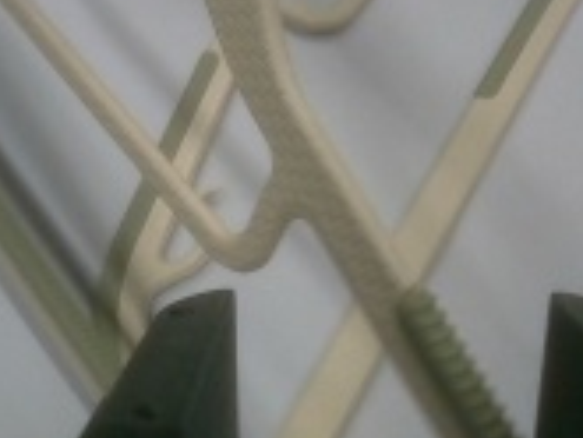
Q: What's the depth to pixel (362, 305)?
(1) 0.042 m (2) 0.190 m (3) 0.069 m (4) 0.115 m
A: 2
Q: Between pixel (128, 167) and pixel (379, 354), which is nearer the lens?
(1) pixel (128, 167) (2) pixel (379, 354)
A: 2
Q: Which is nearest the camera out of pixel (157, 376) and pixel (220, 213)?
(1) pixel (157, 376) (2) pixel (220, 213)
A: 1
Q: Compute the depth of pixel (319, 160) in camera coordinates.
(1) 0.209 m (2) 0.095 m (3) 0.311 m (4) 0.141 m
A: 1
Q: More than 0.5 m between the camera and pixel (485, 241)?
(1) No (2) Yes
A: 1
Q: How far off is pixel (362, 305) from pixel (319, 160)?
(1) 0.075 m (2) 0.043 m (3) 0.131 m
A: 2
